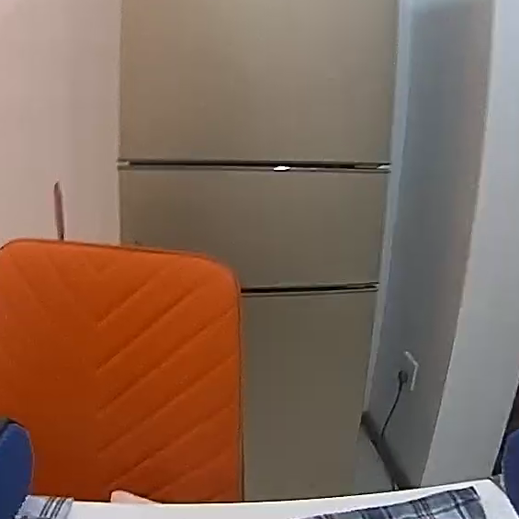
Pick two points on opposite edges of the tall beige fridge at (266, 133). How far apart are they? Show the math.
Real size ≈ 50.3 cm
Edges: (121, 127), (389, 139)
Size in pixels = √((389 − 121)² + (139 − 127)²) = 268 px
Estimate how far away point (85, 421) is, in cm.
67.6
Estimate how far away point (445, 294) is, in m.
1.355
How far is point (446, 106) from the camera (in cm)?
132.6
